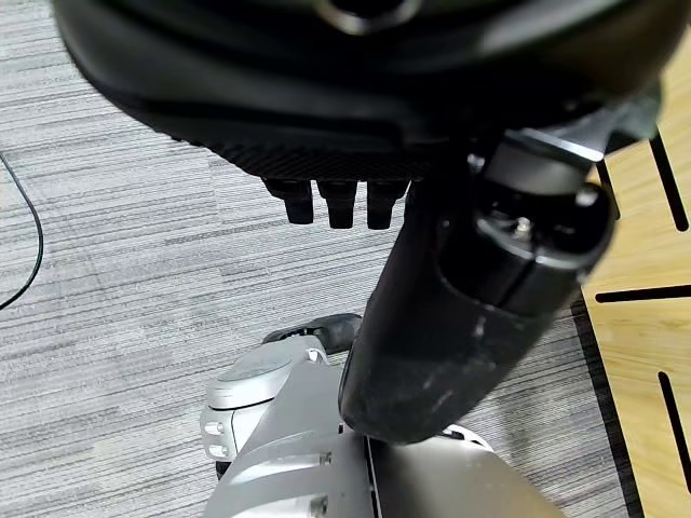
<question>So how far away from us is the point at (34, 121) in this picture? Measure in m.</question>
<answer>Looks like 0.576 metres.</answer>
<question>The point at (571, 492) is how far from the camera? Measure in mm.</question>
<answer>It's 642 millimetres away.</answer>
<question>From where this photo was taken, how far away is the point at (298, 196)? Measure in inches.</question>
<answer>4.7 inches from the camera.</answer>
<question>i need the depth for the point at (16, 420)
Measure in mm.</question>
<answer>It's about 518 millimetres away.</answer>
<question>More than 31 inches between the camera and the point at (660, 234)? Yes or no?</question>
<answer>No</answer>
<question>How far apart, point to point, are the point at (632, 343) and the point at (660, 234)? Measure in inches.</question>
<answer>Approximately 7.1 inches.</answer>
